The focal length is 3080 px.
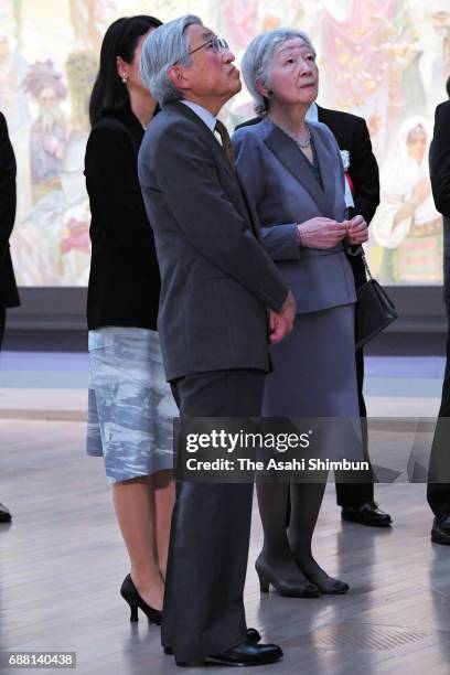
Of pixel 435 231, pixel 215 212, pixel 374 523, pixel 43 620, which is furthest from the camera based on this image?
pixel 435 231

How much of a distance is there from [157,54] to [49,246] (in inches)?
775

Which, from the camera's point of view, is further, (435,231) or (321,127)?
(435,231)

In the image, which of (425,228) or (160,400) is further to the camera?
(425,228)

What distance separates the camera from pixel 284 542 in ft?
35.4

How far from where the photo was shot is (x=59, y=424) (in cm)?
2111

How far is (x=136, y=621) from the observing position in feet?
32.9

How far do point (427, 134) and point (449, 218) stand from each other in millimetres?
13274

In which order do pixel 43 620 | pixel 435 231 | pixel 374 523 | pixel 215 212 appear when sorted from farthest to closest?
pixel 435 231
pixel 374 523
pixel 43 620
pixel 215 212

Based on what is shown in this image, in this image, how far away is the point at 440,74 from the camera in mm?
25375

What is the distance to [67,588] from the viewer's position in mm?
11117

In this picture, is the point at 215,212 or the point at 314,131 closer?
the point at 215,212

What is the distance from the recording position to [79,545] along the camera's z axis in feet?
41.7

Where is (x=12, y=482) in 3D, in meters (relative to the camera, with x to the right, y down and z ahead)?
(-1.12, 0.76, 16.19)

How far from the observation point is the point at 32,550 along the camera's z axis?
12.6 meters

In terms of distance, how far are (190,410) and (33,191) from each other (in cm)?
2024

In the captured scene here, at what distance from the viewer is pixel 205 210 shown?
8508mm

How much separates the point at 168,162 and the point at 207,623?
1310mm

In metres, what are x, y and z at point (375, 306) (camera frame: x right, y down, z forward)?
(0.52, -0.11, 10.70)

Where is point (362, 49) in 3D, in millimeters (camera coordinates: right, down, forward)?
(1164, -2444, 26062)

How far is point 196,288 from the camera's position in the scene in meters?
8.61

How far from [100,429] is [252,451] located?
113cm

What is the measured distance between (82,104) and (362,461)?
52.6 ft
